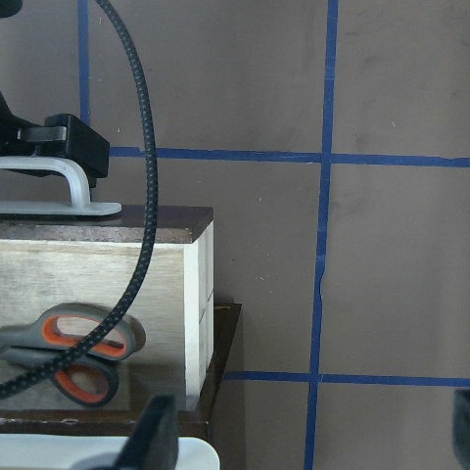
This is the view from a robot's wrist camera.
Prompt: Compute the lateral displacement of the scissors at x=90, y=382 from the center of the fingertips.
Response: That's 15.4 centimetres to the left.

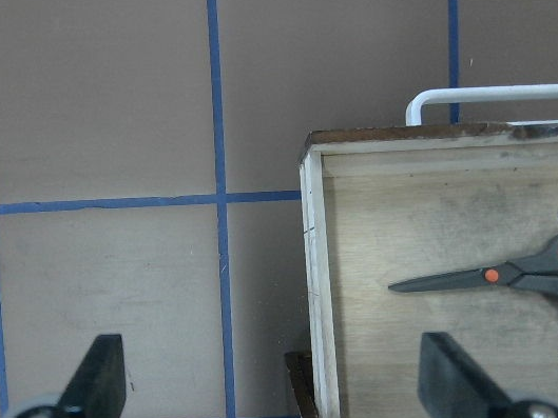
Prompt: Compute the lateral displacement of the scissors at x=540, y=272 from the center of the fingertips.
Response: That's 22.4 centimetres to the right.

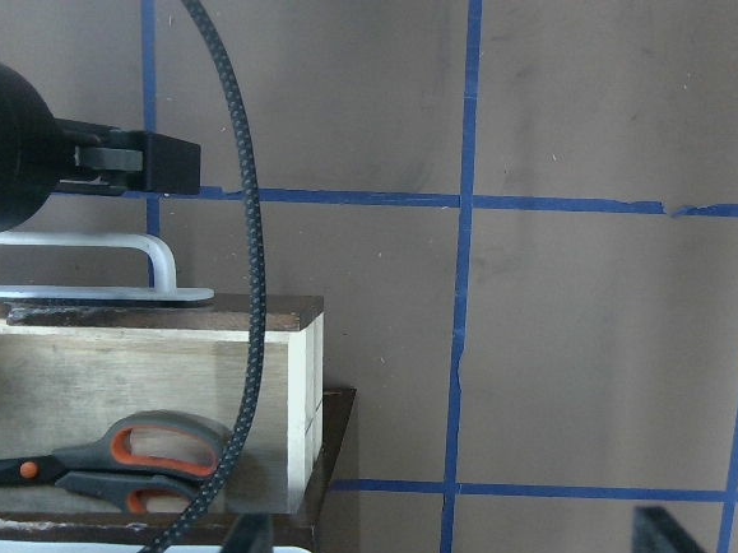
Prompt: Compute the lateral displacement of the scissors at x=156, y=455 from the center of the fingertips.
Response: That's 16.5 centimetres to the left.

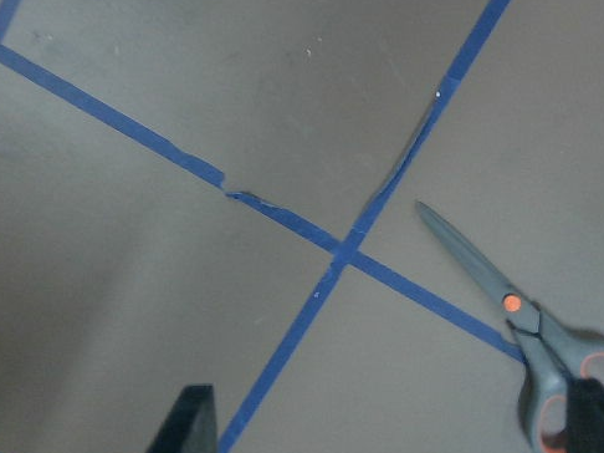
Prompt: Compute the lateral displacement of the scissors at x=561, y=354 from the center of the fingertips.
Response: That's 11.4 centimetres to the right.

